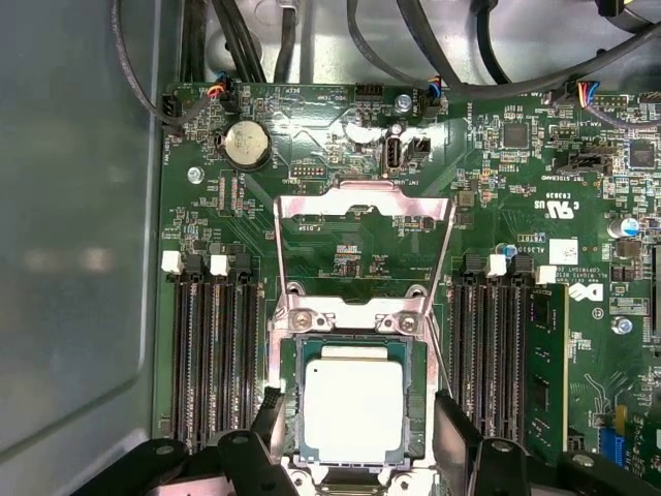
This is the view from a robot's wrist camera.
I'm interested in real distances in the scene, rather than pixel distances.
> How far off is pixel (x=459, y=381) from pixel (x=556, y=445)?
0.043 m
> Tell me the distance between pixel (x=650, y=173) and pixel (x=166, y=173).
0.225 m
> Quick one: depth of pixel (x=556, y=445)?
0.157 m
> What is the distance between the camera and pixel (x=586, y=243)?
0.187 m
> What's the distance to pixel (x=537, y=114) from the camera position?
0.189 m
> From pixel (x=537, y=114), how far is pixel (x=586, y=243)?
0.064 m
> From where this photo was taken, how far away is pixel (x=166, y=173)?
0.190 m
